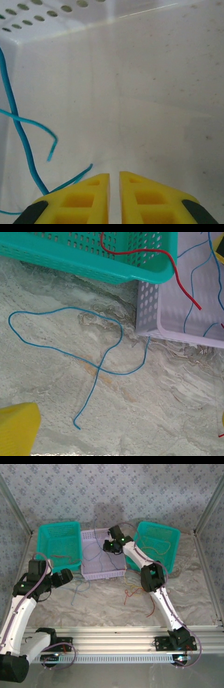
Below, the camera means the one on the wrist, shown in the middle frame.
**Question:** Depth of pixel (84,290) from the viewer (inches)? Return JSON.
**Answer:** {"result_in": 11.3}

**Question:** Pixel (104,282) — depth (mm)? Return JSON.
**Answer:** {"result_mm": 298}

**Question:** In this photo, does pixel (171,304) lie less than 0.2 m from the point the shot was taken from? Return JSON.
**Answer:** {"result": false}

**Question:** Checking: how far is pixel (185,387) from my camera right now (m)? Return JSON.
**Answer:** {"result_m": 0.333}

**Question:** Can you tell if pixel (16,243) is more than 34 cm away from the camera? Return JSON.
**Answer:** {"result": false}

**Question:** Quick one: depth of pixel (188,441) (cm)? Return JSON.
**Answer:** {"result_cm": 32.2}

